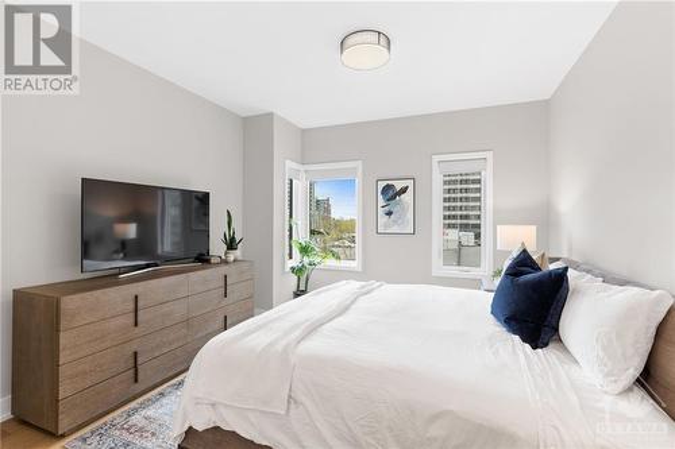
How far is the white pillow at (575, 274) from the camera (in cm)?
171.0
